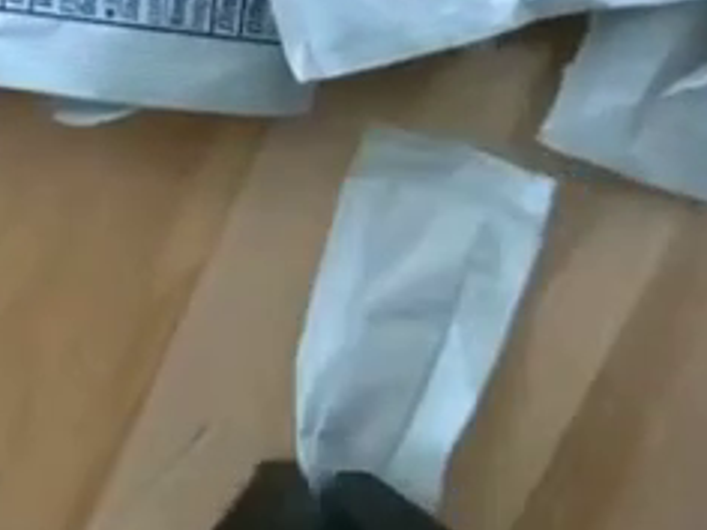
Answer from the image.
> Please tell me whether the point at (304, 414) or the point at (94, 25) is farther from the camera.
Comparing the point at (94, 25) and the point at (304, 414), the more distant object is the point at (304, 414).
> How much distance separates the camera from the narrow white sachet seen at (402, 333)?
The narrow white sachet seen at (402, 333) is at a depth of 104 millimeters.
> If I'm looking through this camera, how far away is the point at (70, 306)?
From where the picture was taken, the point at (70, 306) is about 102 millimeters away.
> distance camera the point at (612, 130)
The depth of the point at (612, 130) is 101 millimeters.
